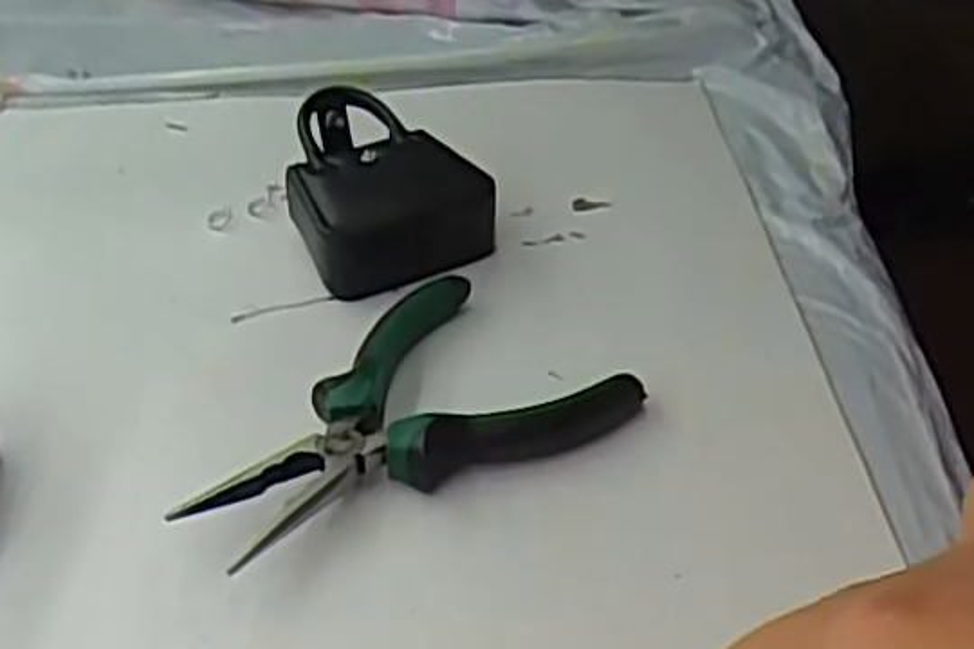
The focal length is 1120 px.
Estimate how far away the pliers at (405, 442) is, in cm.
37.2
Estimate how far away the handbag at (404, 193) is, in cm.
48.1
